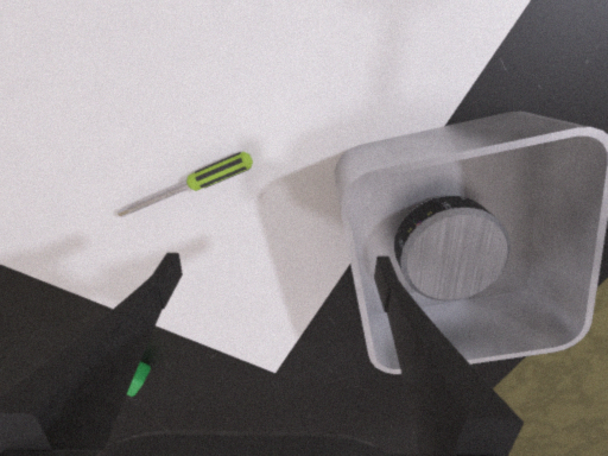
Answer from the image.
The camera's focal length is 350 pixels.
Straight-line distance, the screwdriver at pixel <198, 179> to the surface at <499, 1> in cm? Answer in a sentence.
Between the screwdriver at pixel <198, 179> and the surface at <499, 1>, the distance is 24.5 cm.
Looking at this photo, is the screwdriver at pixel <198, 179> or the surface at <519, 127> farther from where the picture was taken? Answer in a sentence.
Between the screwdriver at pixel <198, 179> and the surface at <519, 127>, the more distant from the lens is the screwdriver at pixel <198, 179>.
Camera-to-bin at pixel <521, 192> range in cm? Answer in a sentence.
The scene depth at the bin at pixel <521, 192> is 28.8 cm.
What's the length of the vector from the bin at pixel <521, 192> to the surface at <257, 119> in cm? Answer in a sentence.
The Euclidean distance from the bin at pixel <521, 192> to the surface at <257, 119> measures 22.2 cm.
